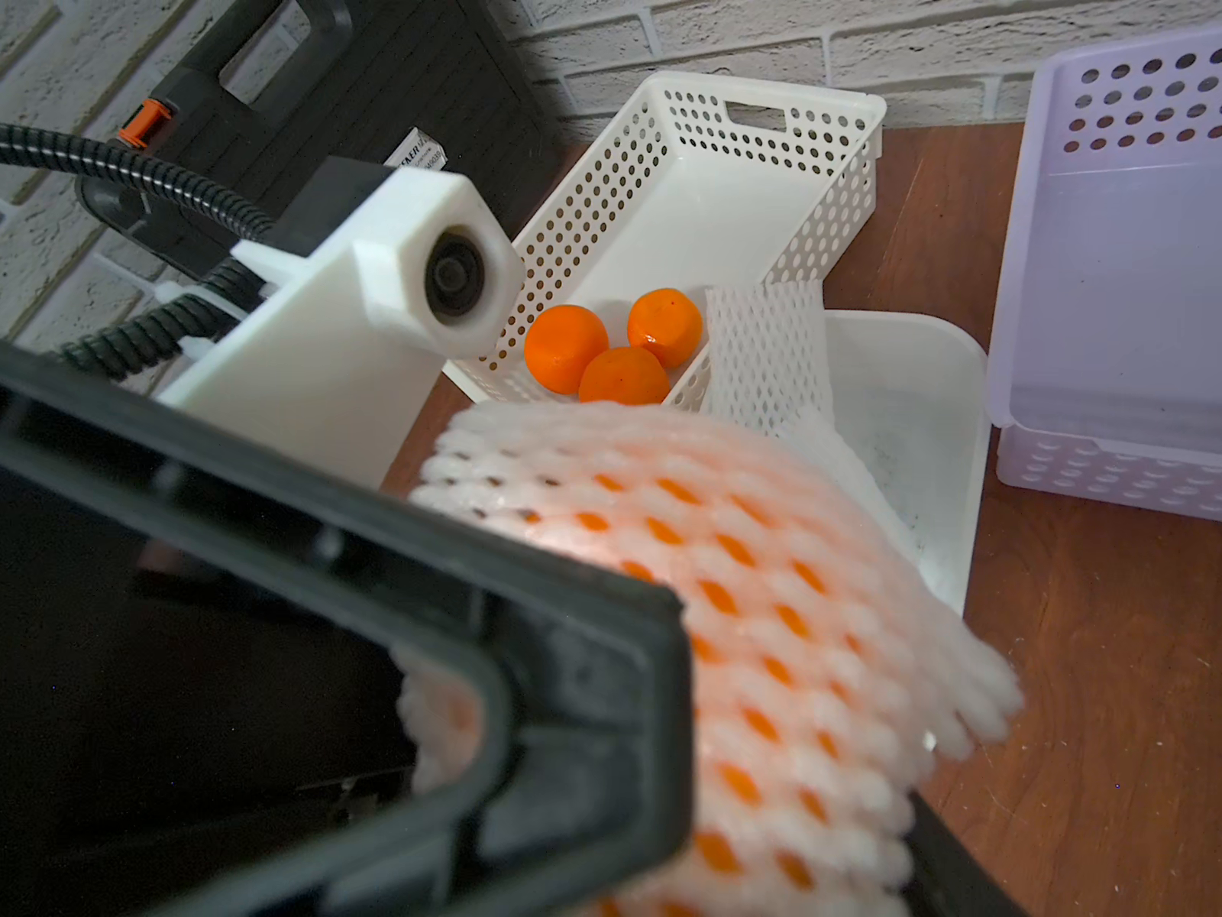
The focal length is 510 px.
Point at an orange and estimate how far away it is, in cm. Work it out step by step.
Pixel: (567, 338)
Edge pixels: (537, 381), (588, 310)
Size in the image = sqrt((588 - 537)^2 + (381 - 310)^2) = 87 px
Real size ≈ 7.0 cm
Depth = focal length * real size / size in the image = 510 * 7.0 / 87 = 41.0 cm
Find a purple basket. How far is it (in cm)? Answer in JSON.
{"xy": [1219, 196], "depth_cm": 31.7}
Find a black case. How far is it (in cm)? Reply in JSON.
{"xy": [399, 65], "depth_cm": 47.7}
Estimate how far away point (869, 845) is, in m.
0.062
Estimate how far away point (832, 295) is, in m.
0.404
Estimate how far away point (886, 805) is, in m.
0.064
